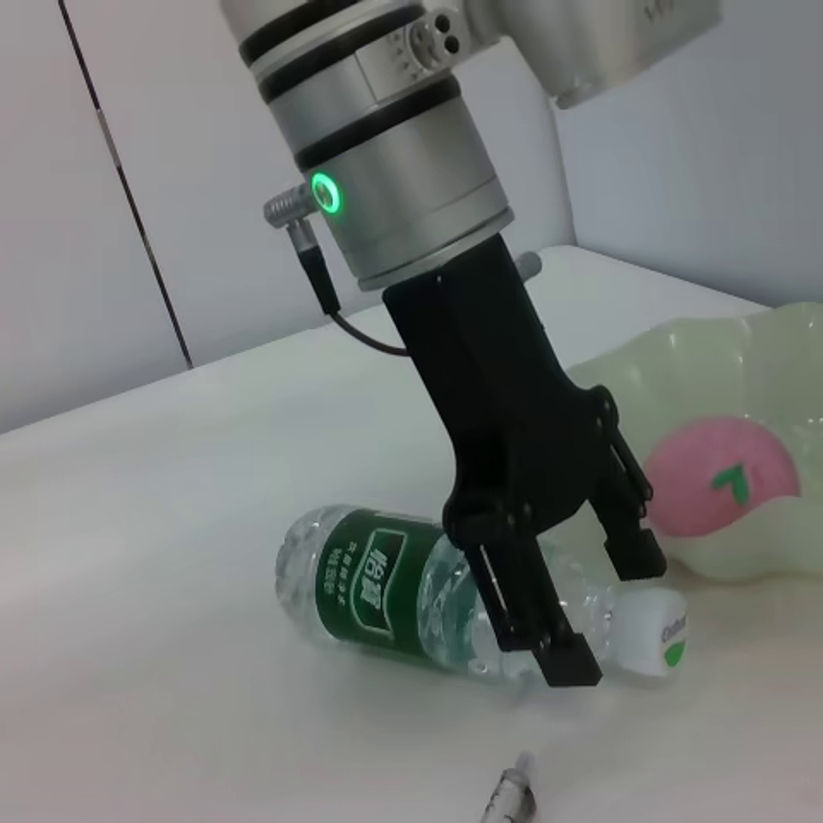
Camera-frame coordinates of the bottle (x forward, y right, z up), in cm?

[42.5, -2.9, -6.7]

